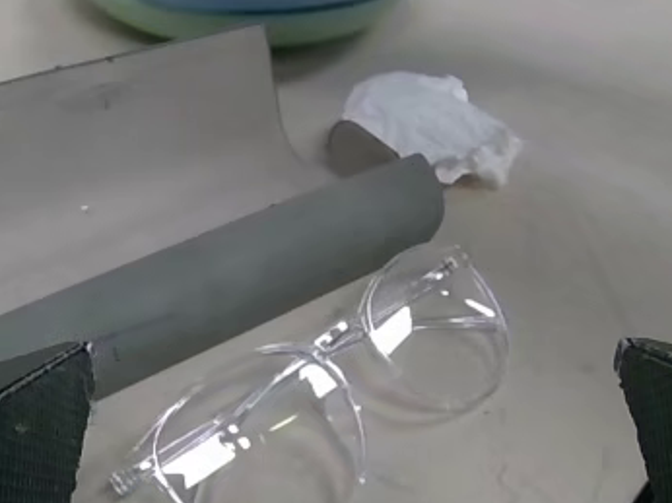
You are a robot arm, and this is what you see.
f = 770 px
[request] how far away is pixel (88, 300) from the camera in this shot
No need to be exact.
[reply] 19 centimetres
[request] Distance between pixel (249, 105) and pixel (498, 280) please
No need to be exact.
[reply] 12 centimetres
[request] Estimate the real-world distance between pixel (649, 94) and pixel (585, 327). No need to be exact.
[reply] 19 centimetres
